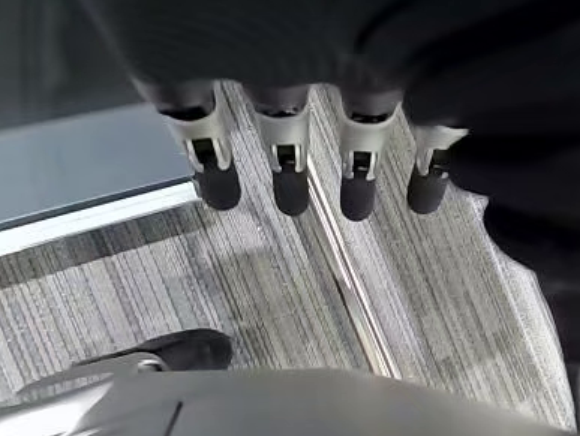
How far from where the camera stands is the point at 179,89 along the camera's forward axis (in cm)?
12.6

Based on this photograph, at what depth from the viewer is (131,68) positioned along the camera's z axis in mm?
113

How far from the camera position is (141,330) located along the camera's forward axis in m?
0.570

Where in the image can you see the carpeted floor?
(53, 315)

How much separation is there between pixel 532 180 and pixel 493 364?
0.679 m

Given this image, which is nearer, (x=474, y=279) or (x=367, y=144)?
(x=367, y=144)

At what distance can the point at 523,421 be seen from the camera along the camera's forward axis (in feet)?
0.303

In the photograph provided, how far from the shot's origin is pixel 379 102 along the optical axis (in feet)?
0.545

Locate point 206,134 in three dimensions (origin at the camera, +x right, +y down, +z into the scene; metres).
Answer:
(-0.026, -0.026, 0.166)

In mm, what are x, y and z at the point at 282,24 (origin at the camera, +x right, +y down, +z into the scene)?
(-1, -34, 94)

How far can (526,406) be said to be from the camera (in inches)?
24.86

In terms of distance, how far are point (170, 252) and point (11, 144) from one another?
196 mm

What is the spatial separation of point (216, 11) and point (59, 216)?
40.4cm

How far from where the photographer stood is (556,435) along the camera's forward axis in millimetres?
59

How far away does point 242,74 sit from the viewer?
112 mm

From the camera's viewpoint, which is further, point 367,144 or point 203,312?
point 203,312

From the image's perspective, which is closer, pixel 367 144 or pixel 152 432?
pixel 152 432

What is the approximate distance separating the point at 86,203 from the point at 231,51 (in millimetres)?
393
